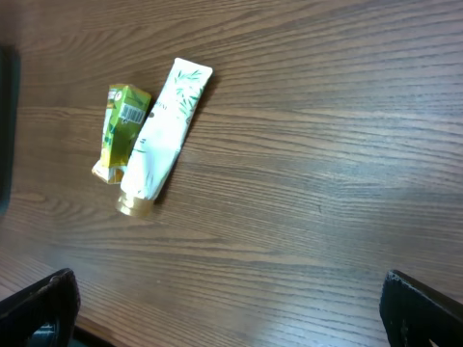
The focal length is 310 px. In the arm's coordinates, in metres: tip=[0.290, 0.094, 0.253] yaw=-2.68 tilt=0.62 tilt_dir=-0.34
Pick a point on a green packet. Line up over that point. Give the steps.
Green packet: at (128, 100)
Where the gripper would land: (337, 206)
Gap right in the picture ≈ -0.257 m
Gap up in the picture ≈ 0.128 m
Picture right, in the arm's axes = (cos(yaw), sin(yaw)) = (cos(-2.68), sin(-2.68)) = (-0.895, -0.445)
Picture up, in the arm's axes = (-sin(yaw), cos(yaw)) = (0.445, -0.895)
Move = gap right × picture right + gap up × picture up = -0.257 × (-0.895, -0.445) + 0.128 × (0.445, -0.895) = (0.287, 0.000) m
Goal = tip + move = (0.290, 0.094) + (0.287, 0.000) = (0.577, 0.094) m
Distance to move = √(0.287² + 0.000²) = 0.287 m
Lined up before moving (within 0.02 m)? 0.287 ≥ 0.02, so no
